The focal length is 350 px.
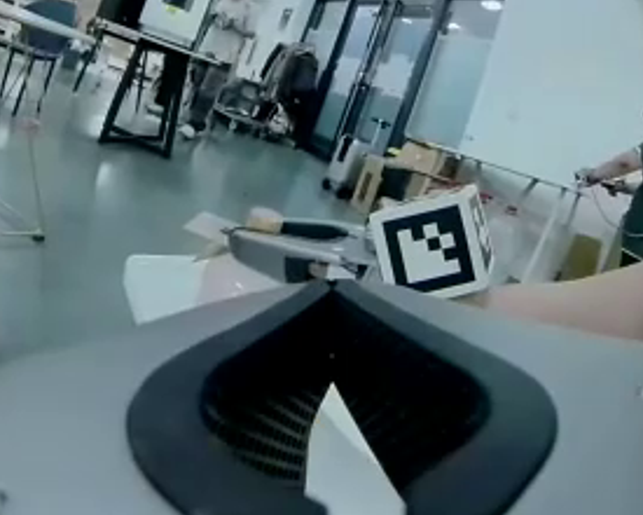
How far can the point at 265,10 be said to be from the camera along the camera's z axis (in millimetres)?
5002

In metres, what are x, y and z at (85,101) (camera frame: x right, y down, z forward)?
(-2.159, -1.223, 2.611)

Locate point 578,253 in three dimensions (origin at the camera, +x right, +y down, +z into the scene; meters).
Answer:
(1.809, 0.102, 2.283)

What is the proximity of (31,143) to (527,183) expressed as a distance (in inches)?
124.80

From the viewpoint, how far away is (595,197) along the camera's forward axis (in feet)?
7.075

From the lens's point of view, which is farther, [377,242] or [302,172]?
[302,172]

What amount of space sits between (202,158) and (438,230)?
2710 millimetres

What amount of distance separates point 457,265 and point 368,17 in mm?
4805

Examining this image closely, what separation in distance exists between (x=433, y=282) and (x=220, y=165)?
265.5cm

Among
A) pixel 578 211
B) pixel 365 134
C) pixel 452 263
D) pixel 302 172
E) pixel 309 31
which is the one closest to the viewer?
pixel 452 263

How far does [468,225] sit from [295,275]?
0.125 meters

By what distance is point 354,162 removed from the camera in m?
2.917

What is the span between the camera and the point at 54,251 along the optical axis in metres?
1.006

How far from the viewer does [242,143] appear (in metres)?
3.693

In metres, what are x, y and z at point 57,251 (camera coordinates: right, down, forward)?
(-0.831, 0.041, 1.016)

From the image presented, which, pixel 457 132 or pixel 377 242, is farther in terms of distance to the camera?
pixel 457 132

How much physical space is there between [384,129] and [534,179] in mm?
1602

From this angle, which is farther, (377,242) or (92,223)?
(92,223)

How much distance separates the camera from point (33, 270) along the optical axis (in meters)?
0.898

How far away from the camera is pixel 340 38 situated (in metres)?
4.177

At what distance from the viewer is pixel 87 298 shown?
93.8 centimetres

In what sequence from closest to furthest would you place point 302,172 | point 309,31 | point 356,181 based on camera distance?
point 356,181
point 302,172
point 309,31

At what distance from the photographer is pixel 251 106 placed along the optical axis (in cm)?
521.7
